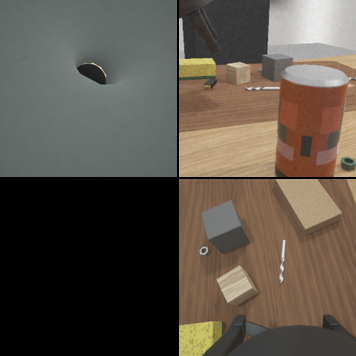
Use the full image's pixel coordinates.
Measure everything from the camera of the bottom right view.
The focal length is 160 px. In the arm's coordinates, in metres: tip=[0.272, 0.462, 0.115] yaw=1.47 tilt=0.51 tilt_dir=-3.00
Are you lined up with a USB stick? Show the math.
USB stick: pixel (254, 328)
Going straight down, the gripper lands at: (287, 323)
Offset right in the image ≈ -0.048 m
Offset up in the image ≈ -0.008 m
Image right, in the arm's axes = (cos(yaw), sin(yaw)) = (cos(1.47), sin(1.47)) = (0.101, 0.995)
Image up, in the arm's axes = (-sin(yaw), cos(yaw)) = (-0.995, 0.101)
Move = offset right × image right + offset up × image up = -0.048 × (0.101, 0.995) + (-0.008) × (-0.995, 0.101) = (0.003, -0.049) m
Goal = tip + move = (0.272, 0.462) + (0.003, -0.049) = (0.275, 0.413) m
Length of the move = √(0.003² + (-0.049)²) = 0.049 m
Lined up (within 0.02 m)? 0.049 ≥ 0.02, so no
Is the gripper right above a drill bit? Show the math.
Drill bit: pixel (282, 260)
Going straight down, the gripper lands at: (287, 323)
Offset right in the image ≈ -0.003 m
Offset up in the image ≈ 0.099 m
Image right, in the arm's axes = (cos(yaw), sin(yaw)) = (cos(1.47), sin(1.47)) = (0.101, 0.995)
Image up, in the arm's axes = (-sin(yaw), cos(yaw)) = (-0.995, 0.101)
Move = offset right × image right + offset up × image up = -0.003 × (0.101, 0.995) + 0.099 × (-0.995, 0.101) = (-0.099, 0.007) m
Goal = tip + move = (0.272, 0.462) + (-0.099, 0.007) = (0.173, 0.469) m
Length of the move = √((-0.099)² + 0.007²) = 0.099 m
Lined up (within 0.02 m)? 0.099 ≥ 0.02, so no
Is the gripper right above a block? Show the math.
Block: pixel (237, 286)
Going straight down, the gripper lands at: (287, 323)
Offset right in the image ≈ -0.068 m
Offset up in the image ≈ 0.049 m
Image right, in the arm's axes = (cos(yaw), sin(yaw)) = (cos(1.47), sin(1.47)) = (0.101, 0.995)
Image up, in the arm's axes = (-sin(yaw), cos(yaw)) = (-0.995, 0.101)
Move = offset right × image right + offset up × image up = -0.068 × (0.101, 0.995) + 0.049 × (-0.995, 0.101) = (-0.056, -0.063) m
Goal = tip + move = (0.272, 0.462) + (-0.056, -0.063) = (0.216, 0.399) m
Length of the move = √((-0.056)² + (-0.063)²) = 0.084 m
Lined up (within 0.02 m)? 0.084 ≥ 0.02, so no
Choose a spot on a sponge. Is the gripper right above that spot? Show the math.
Sponge: pixel (191, 348)
Going straight down, the gripper lands at: (287, 323)
Offset right in the image ≈ -0.127 m
Offset up in the image ≈ -0.032 m
Image right, in the arm's axes = (cos(yaw), sin(yaw)) = (cos(1.47), sin(1.47)) = (0.101, 0.995)
Image up, in the arm's axes = (-sin(yaw), cos(yaw)) = (-0.995, 0.101)
Move = offset right × image right + offset up × image up = -0.127 × (0.101, 0.995) + (-0.032) × (-0.995, 0.101) = (0.019, -0.130) m
Goal = tip + move = (0.272, 0.462) + (0.019, -0.130) = (0.291, 0.332) m
Length of the move = √(0.019² + (-0.130)²) = 0.131 m
Lined up (within 0.02 m)? 0.131 ≥ 0.02, so no
